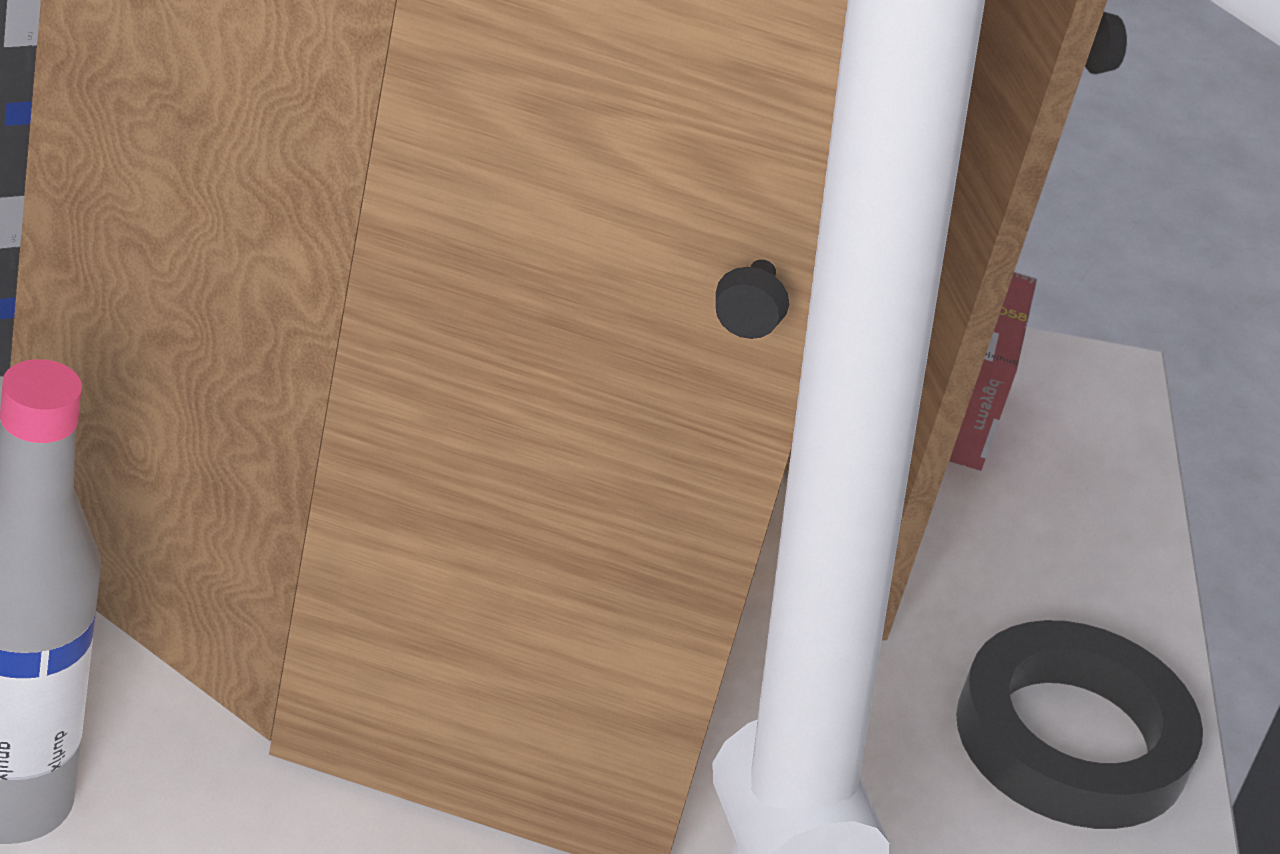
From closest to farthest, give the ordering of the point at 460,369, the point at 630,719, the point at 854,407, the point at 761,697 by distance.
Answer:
1. the point at 854,407
2. the point at 761,697
3. the point at 460,369
4. the point at 630,719

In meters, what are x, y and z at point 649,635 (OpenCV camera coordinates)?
(0.004, 0.086, 1.262)

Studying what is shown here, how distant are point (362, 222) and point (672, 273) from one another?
12.3 centimetres

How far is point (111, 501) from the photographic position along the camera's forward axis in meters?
1.367

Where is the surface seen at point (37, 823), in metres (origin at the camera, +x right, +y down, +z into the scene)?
(-0.256, 0.169, 1.294)

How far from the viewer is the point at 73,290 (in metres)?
1.318

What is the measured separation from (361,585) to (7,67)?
0.312 meters

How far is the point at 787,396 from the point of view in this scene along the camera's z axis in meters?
1.171

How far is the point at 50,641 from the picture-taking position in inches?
48.17

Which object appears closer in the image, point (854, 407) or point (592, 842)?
point (854, 407)

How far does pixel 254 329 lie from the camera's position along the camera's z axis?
49.32 inches

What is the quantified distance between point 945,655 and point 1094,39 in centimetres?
34.3

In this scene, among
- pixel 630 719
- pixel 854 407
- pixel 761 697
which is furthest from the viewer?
pixel 630 719

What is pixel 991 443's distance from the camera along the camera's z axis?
1639 mm

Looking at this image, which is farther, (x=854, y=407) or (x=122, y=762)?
(x=122, y=762)

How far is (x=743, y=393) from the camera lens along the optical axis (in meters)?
1.176

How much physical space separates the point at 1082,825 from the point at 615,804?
0.243m

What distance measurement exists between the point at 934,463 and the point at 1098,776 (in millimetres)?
165

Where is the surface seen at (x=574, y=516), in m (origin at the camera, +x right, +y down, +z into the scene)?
(-0.027, 0.036, 1.233)

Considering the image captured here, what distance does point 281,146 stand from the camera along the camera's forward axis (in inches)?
47.03

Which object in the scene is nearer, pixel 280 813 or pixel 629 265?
pixel 629 265

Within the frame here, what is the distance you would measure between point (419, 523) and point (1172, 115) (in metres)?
2.061

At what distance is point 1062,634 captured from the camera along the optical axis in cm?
149.4
